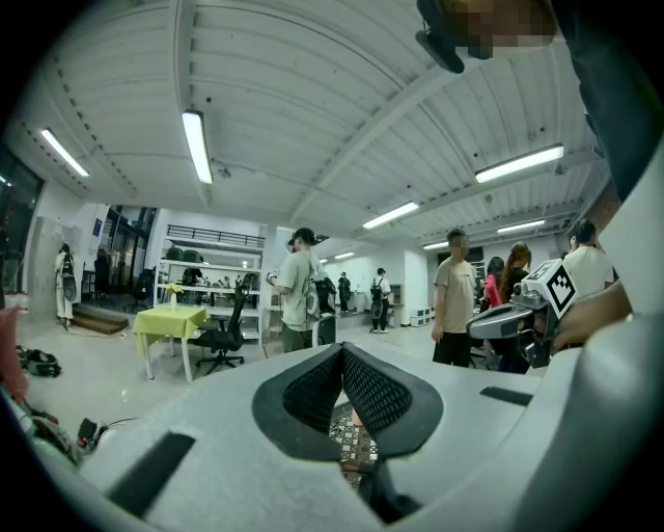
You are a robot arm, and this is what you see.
<question>Report the depth value at pixel (411,228). A rough figure will do.</question>
<answer>4.2m</answer>
<question>For this image, determine the depth of pixel (386,126). A rough figure will do.</question>
<answer>1.2m</answer>
<question>how far away is pixel (264,314) from pixel (386,126)
A rough figure will do.</question>
<answer>3.5m</answer>
<question>Going by depth from the camera, is pixel (264,314) the nearer one relative to pixel (237,324)? Answer yes or no.</question>
<answer>no</answer>
<question>is pixel (278,174) more distant from the lens than pixel (481,246)
Answer yes or no.</question>
<answer>no</answer>
<question>Where along the depth axis is pixel (257,173), counting from the camera? A rough figure will do.</question>
<answer>1.8m</answer>
<question>So how far is pixel (411,228) from pixel (257,173)? A rough figure will do.</question>
<answer>4.0m</answer>
<question>So how far is pixel (237,324) from pixel (481,246)? A rough figure will do.</question>
<answer>7.1m</answer>
